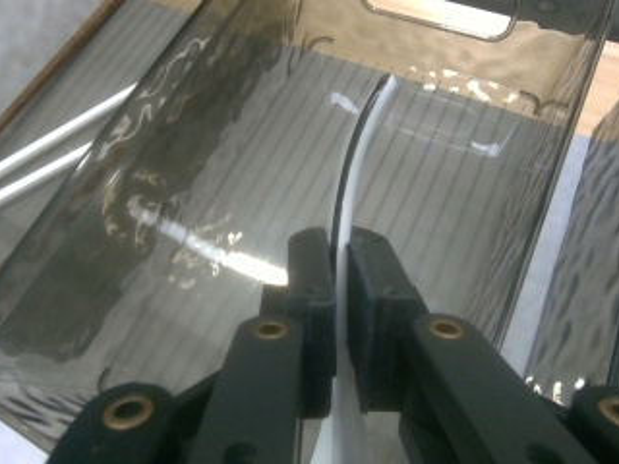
A straight line from the surface at (130, 165) to the surface at (318, 153) would be eleven centimetres long.
In this image, the depth of the surface at (428, 124) is roughly twenty-five centimetres.
The camera sees the surface at (130, 165) at a depth of eighteen centimetres.
The surface at (80, 39) is at a depth of thirty centimetres.
The distance separating the surface at (45, 99) and the surface at (436, 294) is roughly twenty-eight centimetres.
Seen from the camera, of the surface at (436, 294) and the surface at (41, 165) the further one is the surface at (41, 165).
